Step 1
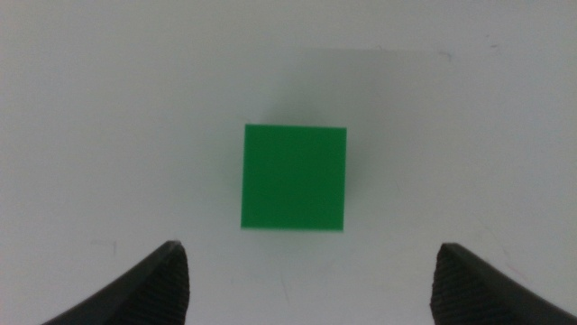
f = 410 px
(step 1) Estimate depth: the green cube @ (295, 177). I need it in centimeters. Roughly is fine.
19 cm
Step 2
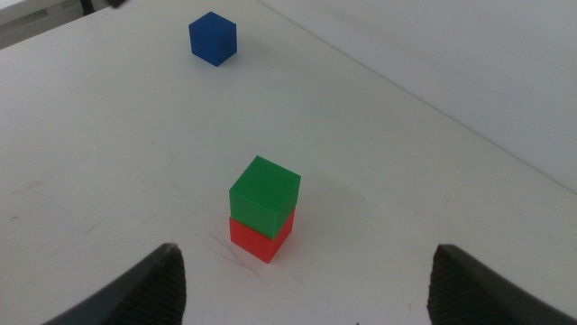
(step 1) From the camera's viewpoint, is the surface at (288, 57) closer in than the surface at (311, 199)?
no
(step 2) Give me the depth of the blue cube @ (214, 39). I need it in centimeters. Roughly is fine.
59 cm
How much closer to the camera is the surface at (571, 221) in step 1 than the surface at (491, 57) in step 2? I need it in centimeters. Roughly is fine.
27 cm
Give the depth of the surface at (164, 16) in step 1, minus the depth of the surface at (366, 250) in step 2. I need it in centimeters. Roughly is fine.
-23 cm
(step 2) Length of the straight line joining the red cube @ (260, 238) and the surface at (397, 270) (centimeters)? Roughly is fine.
16 cm
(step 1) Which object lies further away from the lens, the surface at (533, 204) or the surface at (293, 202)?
the surface at (533, 204)
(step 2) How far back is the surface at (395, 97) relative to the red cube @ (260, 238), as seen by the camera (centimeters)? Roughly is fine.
21 cm
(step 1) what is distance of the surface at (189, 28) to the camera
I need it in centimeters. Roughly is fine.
24 cm
